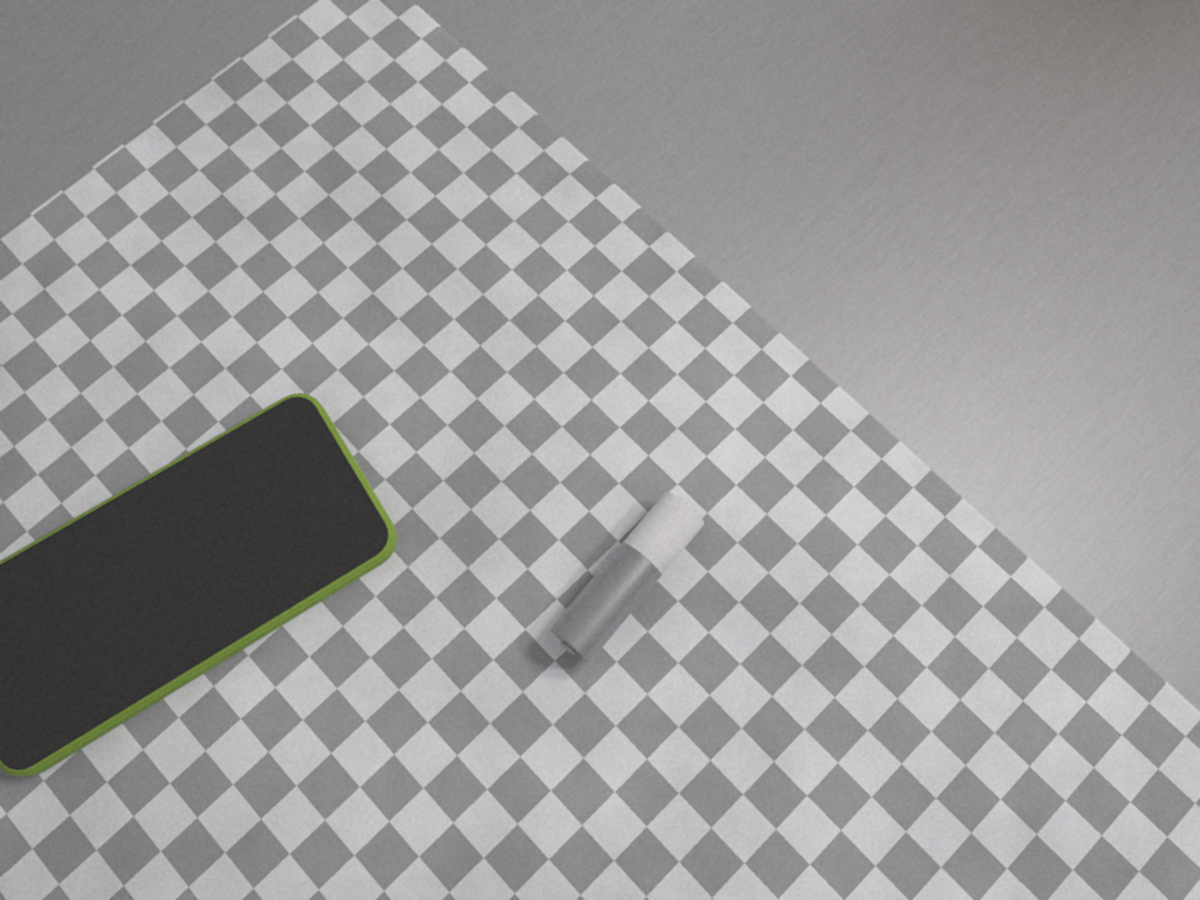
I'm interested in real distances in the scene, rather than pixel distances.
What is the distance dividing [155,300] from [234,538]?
10.9cm

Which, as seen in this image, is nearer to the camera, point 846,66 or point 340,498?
point 340,498

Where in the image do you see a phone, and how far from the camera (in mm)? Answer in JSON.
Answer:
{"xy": [178, 577], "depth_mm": 369}

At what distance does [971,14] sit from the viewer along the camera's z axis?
4.647 ft

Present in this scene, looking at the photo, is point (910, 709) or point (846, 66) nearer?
point (910, 709)

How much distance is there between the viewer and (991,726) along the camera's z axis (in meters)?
0.359

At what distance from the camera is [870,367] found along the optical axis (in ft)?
4.151

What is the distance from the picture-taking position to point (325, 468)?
0.381 metres

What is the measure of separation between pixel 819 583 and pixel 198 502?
229mm

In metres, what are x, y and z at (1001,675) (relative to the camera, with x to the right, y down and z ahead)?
(0.142, 0.080, 0.365)

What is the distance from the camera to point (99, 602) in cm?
36.7

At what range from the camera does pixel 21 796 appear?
0.356m

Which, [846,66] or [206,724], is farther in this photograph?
[846,66]

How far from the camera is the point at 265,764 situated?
358mm

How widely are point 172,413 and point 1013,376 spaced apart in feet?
3.598

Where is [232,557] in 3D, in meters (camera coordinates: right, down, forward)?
(-0.133, 0.039, 0.371)

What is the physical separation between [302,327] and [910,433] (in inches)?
38.12

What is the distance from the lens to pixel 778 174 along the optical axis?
1346mm
